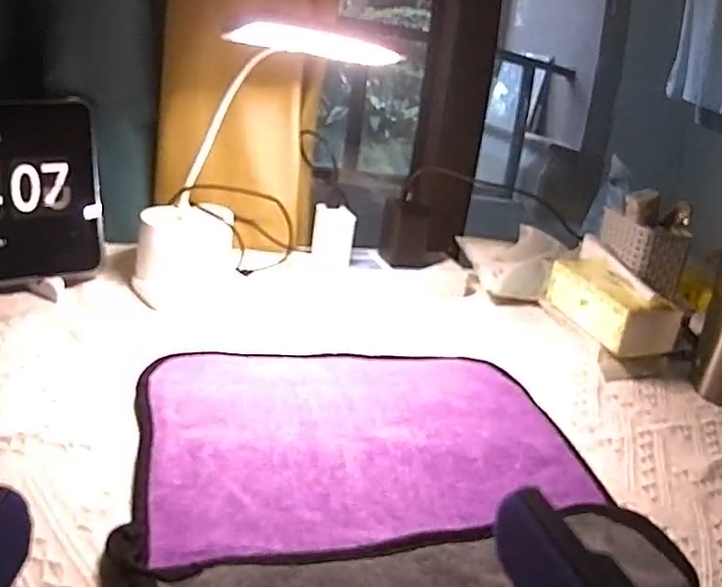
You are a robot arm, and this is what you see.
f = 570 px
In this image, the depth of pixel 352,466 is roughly 13.0 inches.
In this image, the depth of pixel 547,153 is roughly 91.8 inches.
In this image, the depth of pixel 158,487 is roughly 11.0 inches.
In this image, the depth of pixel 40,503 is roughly 9.8 inches.
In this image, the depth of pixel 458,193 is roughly 29.6 inches.
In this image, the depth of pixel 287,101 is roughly 20.4 inches.
